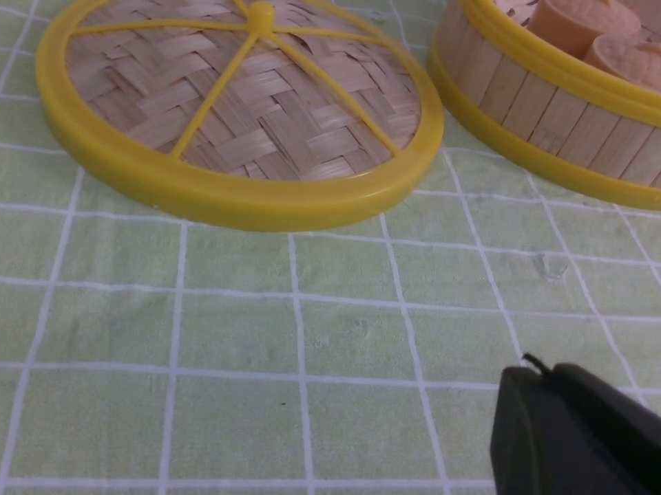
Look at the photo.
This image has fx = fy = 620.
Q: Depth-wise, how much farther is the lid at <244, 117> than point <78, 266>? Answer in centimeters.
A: 5.0
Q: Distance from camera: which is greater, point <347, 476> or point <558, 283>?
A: point <558, 283>
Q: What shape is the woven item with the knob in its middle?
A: Round, like a disc.
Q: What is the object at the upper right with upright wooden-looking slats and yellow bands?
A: It looks like a toy bamboo steamer basket with round food pieces inside.
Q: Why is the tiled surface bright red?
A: The tiled surface isn't red; it is pale green with whitish lines.
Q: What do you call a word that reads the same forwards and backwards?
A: A palindrome.
